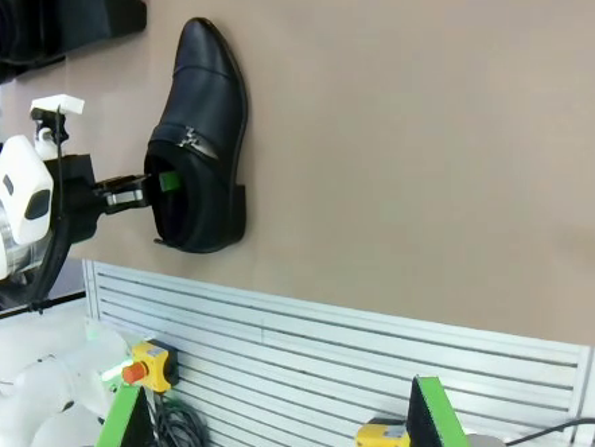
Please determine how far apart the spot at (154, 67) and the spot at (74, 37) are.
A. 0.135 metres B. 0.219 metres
A
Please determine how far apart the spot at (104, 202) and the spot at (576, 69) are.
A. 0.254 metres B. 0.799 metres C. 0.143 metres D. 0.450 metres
D
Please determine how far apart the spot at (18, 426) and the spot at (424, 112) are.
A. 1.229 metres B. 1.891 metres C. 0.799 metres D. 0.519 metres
C
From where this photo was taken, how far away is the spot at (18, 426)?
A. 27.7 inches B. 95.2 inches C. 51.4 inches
A
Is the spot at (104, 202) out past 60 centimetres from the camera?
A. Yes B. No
B
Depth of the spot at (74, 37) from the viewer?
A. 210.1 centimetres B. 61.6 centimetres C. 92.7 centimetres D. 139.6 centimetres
B
